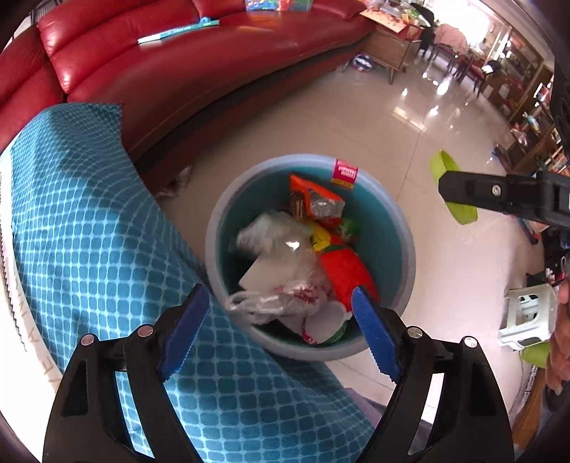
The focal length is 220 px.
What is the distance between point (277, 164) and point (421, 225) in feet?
2.464

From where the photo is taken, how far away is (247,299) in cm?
18.8

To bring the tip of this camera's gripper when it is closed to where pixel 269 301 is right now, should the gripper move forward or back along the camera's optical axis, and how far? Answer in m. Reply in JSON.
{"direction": "forward", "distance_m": 0.070}

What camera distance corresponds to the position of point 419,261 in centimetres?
67.4

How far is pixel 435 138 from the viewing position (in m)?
1.011

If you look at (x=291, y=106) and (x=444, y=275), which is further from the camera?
(x=291, y=106)

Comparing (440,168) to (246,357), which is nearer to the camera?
(440,168)

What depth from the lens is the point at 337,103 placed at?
39.17 inches

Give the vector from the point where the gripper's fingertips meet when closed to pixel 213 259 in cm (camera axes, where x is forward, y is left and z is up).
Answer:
(6.9, 6.0, 0.9)

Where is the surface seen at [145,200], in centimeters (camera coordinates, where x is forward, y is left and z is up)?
(23.7, 16.6, 3.9)

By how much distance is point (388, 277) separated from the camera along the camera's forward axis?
0.803 feet

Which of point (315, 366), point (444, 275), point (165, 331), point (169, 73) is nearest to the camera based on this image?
point (165, 331)

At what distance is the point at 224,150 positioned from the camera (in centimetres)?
78.8

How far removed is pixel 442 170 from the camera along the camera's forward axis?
3.96 inches

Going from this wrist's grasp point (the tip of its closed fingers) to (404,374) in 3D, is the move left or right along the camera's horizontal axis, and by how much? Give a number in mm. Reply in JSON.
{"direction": "right", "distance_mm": 40}

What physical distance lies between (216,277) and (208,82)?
0.493 metres

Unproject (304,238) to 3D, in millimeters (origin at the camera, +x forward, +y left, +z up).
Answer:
(269, -32, -9)

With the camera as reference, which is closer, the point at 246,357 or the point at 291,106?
the point at 246,357

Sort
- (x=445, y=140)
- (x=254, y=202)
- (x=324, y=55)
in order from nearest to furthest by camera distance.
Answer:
(x=254, y=202) → (x=324, y=55) → (x=445, y=140)

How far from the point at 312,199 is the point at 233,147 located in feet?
2.114

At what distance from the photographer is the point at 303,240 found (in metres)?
0.267

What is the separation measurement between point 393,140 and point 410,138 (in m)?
0.160

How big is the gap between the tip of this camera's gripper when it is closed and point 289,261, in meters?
0.117

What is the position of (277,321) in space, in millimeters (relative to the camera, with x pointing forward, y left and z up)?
(238, 1, -104)

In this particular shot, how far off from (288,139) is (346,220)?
0.640m

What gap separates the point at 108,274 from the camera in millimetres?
118

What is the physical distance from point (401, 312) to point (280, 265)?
0.143m
